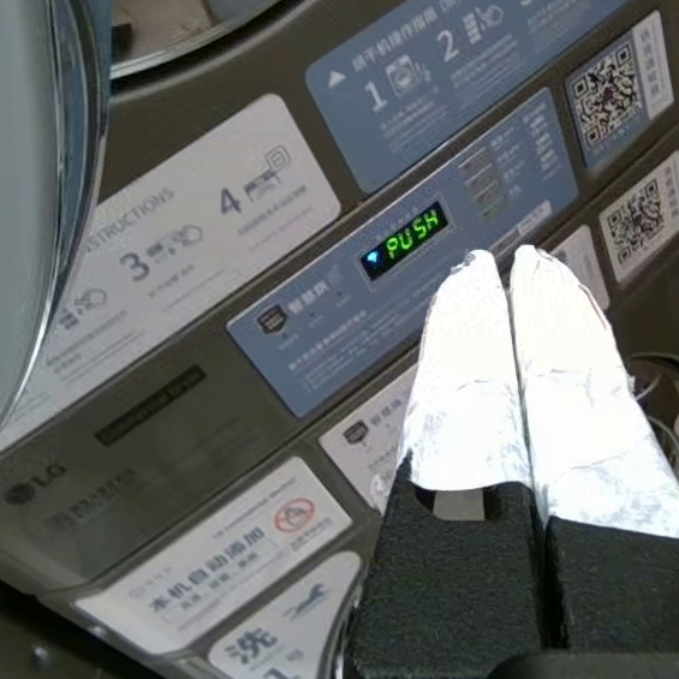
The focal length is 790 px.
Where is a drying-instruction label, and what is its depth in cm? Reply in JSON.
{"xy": [280, 519], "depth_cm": 60.7}
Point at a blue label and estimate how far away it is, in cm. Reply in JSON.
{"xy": [446, 54], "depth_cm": 49.6}
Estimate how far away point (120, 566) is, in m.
0.551
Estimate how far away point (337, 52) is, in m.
0.451
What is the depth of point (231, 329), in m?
0.498
